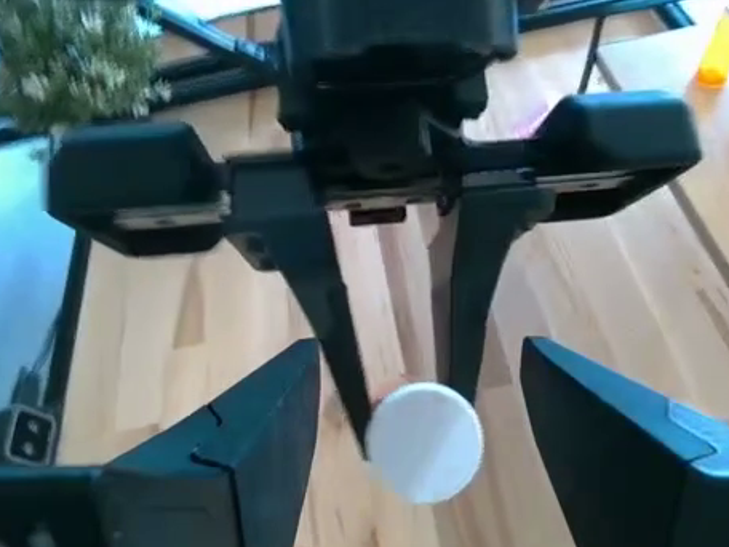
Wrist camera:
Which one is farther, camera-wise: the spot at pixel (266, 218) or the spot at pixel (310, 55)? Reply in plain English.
The spot at pixel (266, 218) is further away.

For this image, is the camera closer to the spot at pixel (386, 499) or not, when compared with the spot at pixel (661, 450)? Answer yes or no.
No.

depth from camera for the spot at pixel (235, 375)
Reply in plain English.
Close to 473 millimeters.

